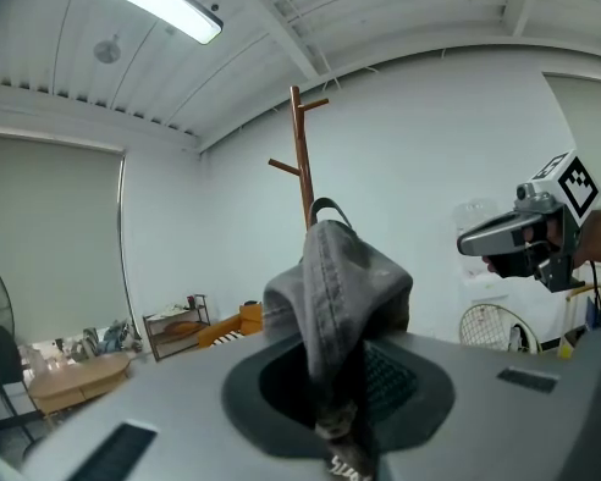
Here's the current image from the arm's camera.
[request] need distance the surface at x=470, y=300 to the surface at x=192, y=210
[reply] About 296 centimeters.
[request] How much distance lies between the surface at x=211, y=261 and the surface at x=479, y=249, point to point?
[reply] That's roughly 265 centimeters.
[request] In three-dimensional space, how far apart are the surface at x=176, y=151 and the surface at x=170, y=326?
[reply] Estimated: 214 centimeters.
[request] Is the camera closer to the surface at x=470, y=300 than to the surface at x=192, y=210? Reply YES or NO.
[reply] YES.
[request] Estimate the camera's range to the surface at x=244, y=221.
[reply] Estimated at 206 centimeters.
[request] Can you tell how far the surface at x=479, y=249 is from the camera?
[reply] Looks like 16 centimeters.
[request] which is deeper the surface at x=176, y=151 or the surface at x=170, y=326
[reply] The surface at x=176, y=151.
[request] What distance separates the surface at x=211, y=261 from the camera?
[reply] Estimated at 240 centimeters.
